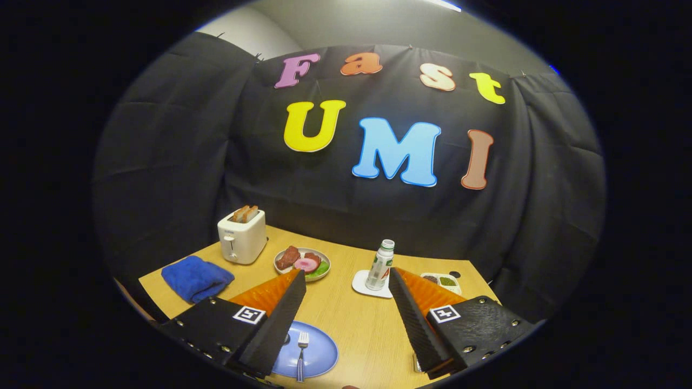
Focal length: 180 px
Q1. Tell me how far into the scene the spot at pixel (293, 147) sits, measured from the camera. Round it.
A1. 30 in.

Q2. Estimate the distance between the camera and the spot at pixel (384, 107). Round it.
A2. 24 in.

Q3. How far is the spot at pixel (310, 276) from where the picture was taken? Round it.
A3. 20 in.

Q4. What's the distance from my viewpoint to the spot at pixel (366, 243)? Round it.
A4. 30 in.

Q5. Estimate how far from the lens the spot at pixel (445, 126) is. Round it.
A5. 22 in.

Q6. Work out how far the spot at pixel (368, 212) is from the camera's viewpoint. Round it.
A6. 29 in.

